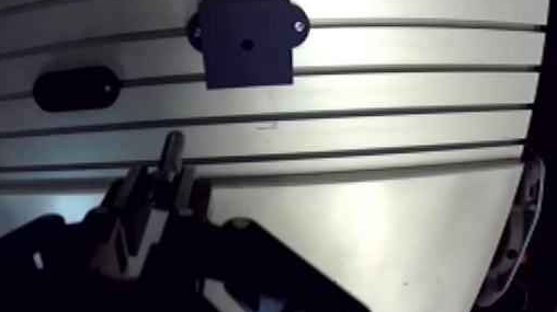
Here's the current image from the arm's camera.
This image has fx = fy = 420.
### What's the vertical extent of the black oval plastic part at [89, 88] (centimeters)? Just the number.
2.5

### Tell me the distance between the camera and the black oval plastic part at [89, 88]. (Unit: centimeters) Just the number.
42.1

